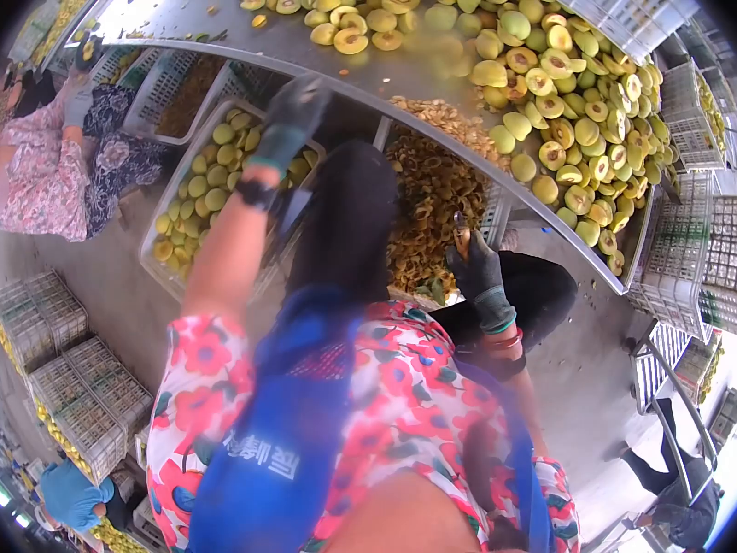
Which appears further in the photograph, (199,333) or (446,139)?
(446,139)

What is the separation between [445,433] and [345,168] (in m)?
0.351

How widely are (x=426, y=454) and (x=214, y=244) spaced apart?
0.307 metres

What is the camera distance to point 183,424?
5.54 inches

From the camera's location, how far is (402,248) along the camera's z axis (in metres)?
0.757

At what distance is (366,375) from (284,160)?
0.267 m

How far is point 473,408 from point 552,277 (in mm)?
379

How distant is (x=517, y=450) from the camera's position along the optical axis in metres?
0.217

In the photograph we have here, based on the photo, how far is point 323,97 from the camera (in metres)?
0.320

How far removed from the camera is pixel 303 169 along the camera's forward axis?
23.64 inches

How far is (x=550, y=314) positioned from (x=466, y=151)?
13.05 inches

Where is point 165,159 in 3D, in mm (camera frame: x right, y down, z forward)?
(-635, -371, 662)

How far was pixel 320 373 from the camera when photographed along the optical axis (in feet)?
0.800

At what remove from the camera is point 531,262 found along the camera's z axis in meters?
0.557

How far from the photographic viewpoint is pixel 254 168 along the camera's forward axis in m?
0.304

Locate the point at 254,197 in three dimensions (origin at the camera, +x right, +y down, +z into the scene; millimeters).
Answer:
(-136, -95, 310)

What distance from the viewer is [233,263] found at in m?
0.310

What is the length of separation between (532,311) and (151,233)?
0.969 meters

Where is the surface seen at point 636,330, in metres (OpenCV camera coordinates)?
(1.287, 0.247, 0.877)
